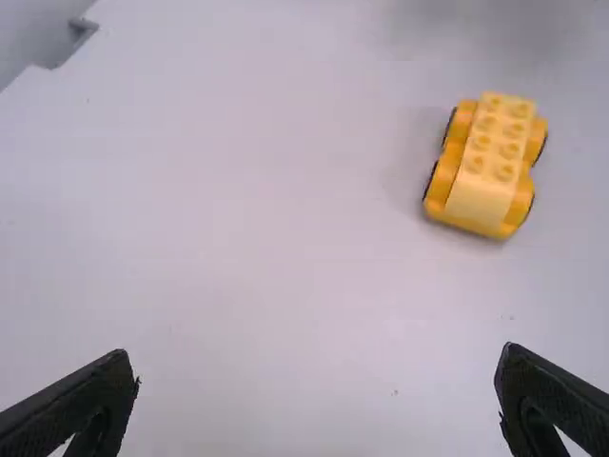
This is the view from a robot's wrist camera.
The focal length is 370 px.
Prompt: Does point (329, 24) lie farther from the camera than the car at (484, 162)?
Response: Yes.

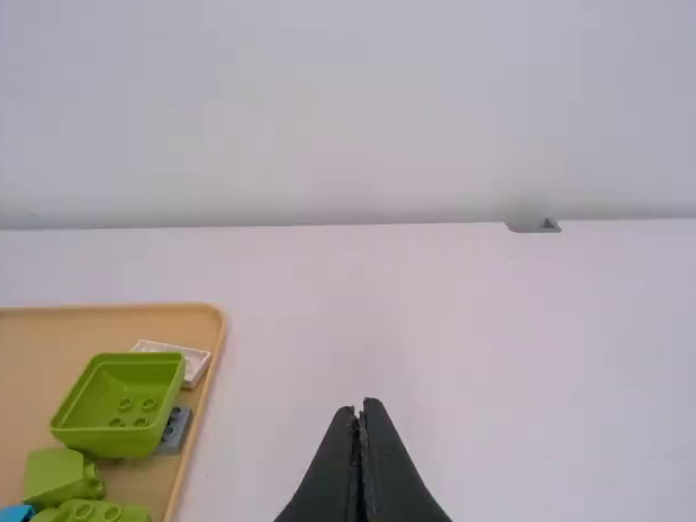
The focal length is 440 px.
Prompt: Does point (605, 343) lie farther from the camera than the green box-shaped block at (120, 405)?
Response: Yes.

